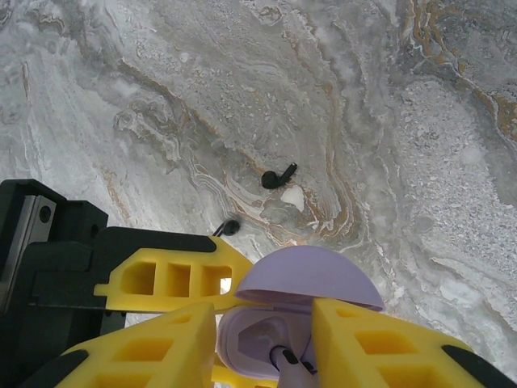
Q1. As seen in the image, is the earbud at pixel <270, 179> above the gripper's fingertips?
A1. yes

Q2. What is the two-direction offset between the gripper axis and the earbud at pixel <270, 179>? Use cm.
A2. right 0.7 cm; down 3.2 cm

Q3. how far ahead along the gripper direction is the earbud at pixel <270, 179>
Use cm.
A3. 17.2 cm

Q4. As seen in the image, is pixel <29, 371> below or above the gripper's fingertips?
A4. below

